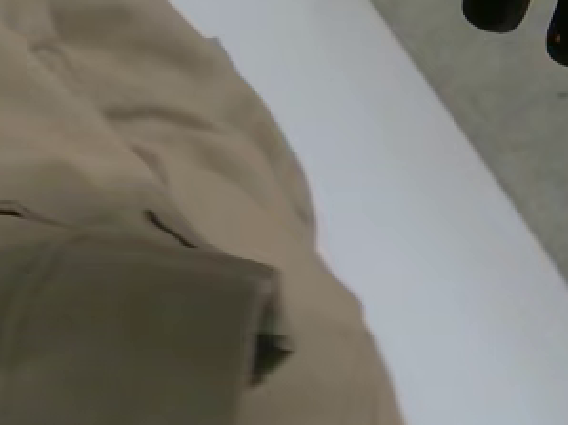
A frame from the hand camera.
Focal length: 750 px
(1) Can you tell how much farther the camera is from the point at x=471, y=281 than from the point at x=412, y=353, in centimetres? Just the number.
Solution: 11.9
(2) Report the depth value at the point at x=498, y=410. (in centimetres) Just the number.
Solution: 47.1
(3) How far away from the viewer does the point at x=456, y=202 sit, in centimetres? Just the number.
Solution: 66.0
